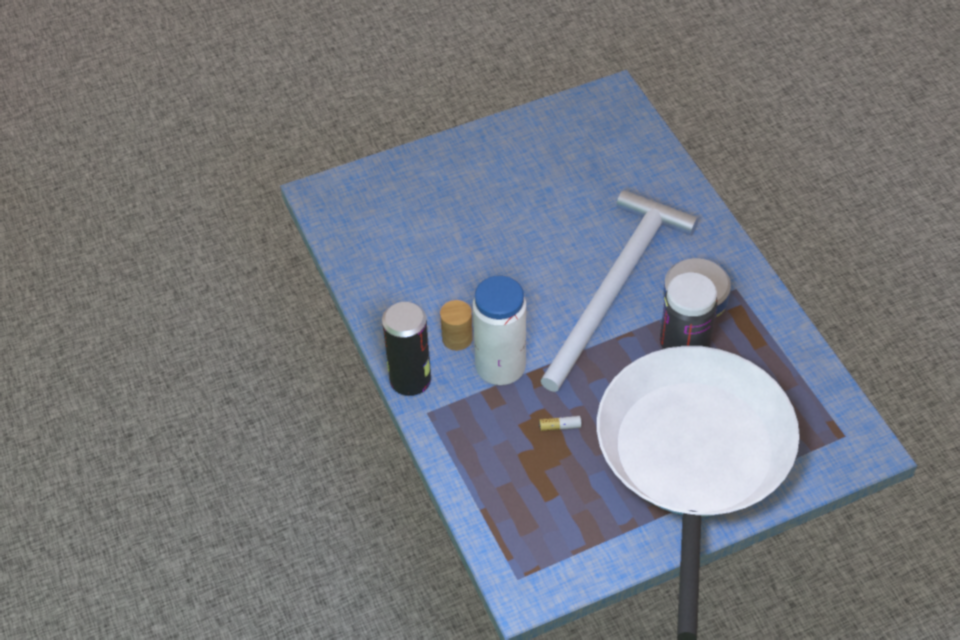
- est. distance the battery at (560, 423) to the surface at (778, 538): 0.90 metres
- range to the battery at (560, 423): 1.86 metres
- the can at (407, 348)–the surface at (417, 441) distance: 0.12 metres
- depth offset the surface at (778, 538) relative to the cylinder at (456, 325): 0.72 metres
